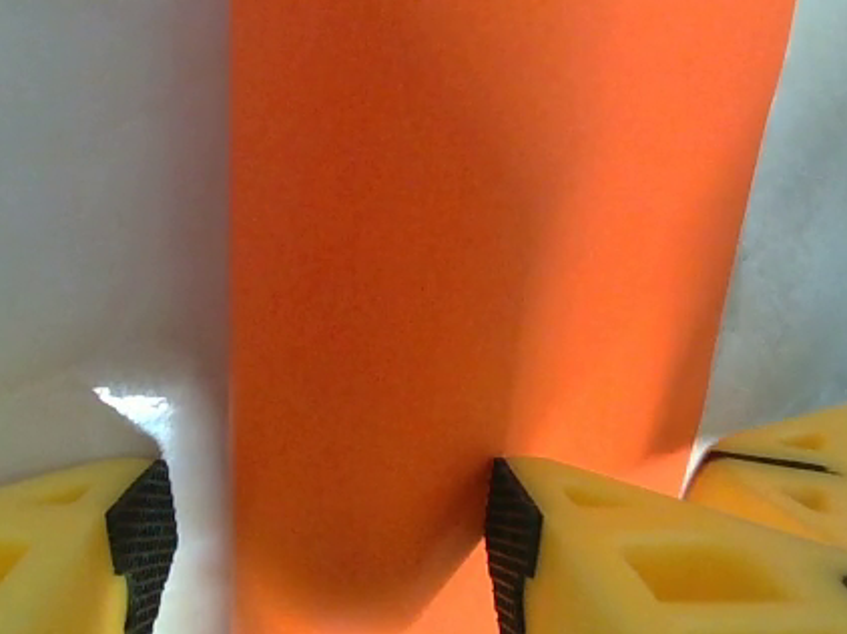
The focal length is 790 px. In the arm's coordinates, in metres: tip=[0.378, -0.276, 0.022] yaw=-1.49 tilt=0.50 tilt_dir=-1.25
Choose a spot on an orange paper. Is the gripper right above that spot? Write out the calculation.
Orange paper: at (494, 117)
Going straight down, the gripper lands at: (313, 475)
Gap right in the picture ≈ 0.023 m
Gap up in the picture ≈ 0.042 m
Picture right, in the arm's axes = (cos(yaw), sin(yaw)) = (cos(-1.49), sin(-1.49)) = (0.081, -0.997)
Picture up, in the arm's axes = (-sin(yaw), cos(yaw)) = (0.997, 0.081)
Move = gap right * picture right + gap up * picture up = 0.023 * (0.081, -0.997) + 0.042 * (0.997, 0.081) = (0.044, -0.020) m
New position = tip + move = (0.378, -0.276) + (0.044, -0.020) = (0.422, -0.296) m
Distance to move = sqrt(0.044^2 + (-0.020)^2) = 0.048 m
Lined up (within 0.02 m)? 0.048 >= 0.02, so no
